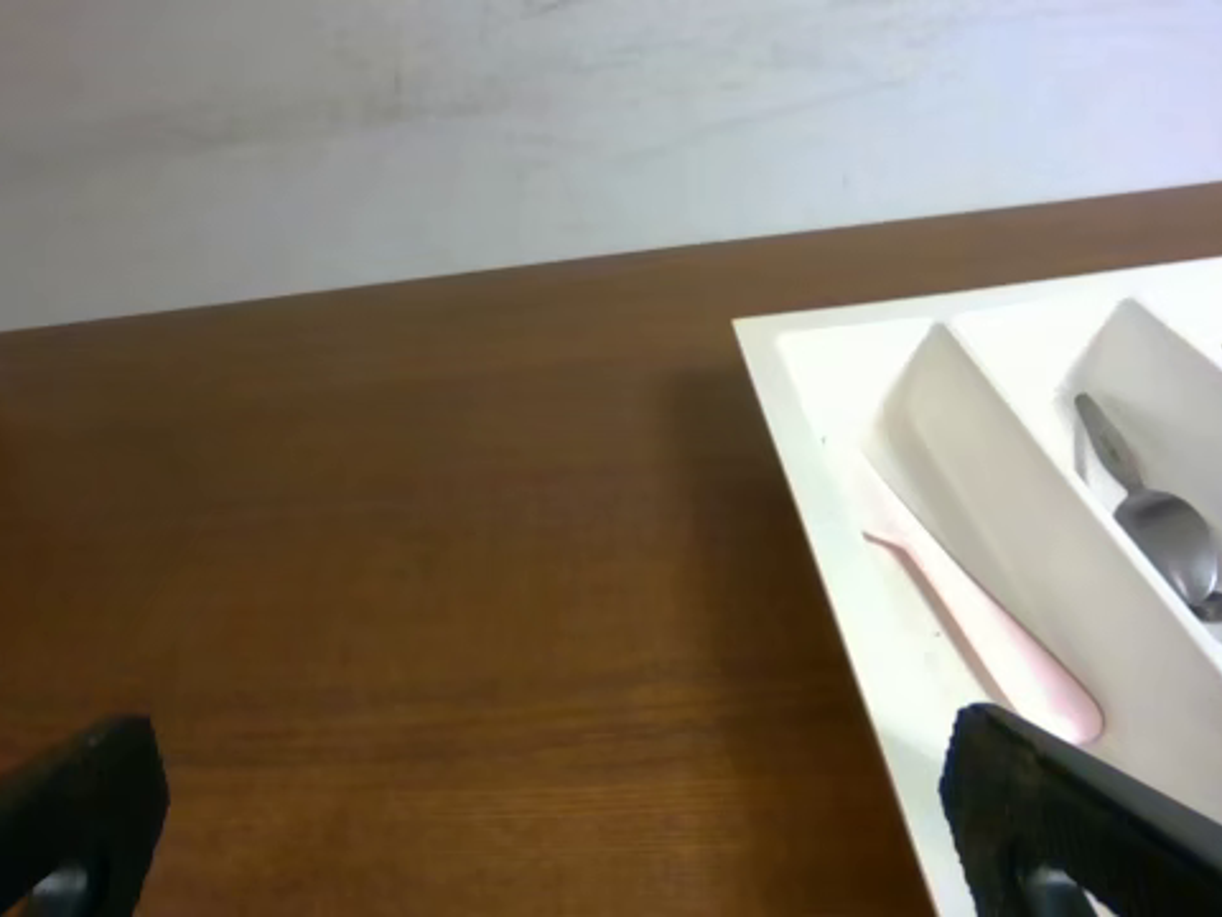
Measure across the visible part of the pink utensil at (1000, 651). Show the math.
True span: about 12.3 cm
Opposite edges: (861, 506), (1089, 743)
Apparent span = sqrt((1089 - 861)^2 + (743 - 506)^2) = 329 px
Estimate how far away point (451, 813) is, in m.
0.266
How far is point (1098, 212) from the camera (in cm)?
54.8
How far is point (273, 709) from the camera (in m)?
0.312
